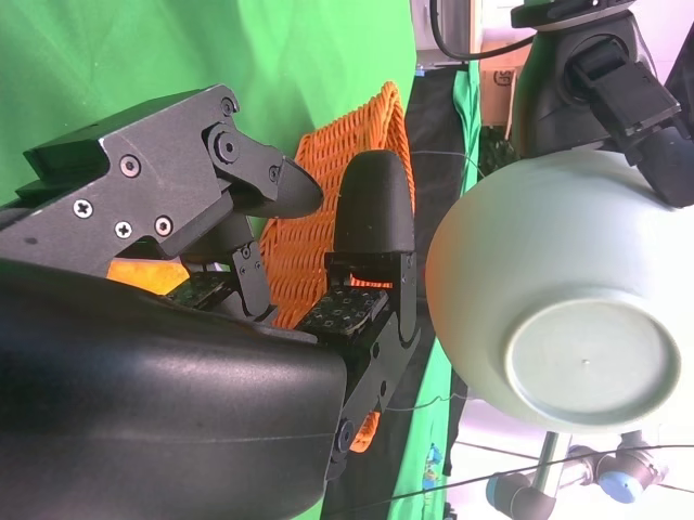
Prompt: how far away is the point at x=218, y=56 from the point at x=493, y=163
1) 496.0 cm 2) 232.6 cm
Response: 1

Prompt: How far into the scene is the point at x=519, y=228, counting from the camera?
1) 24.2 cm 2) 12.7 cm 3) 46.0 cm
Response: 1

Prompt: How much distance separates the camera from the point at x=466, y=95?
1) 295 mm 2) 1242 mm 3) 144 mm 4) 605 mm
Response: 2

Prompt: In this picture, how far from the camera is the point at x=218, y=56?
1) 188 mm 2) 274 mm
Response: 2

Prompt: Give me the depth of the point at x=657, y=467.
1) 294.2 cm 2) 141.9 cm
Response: 2

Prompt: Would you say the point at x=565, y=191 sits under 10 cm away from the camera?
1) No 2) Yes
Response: 1

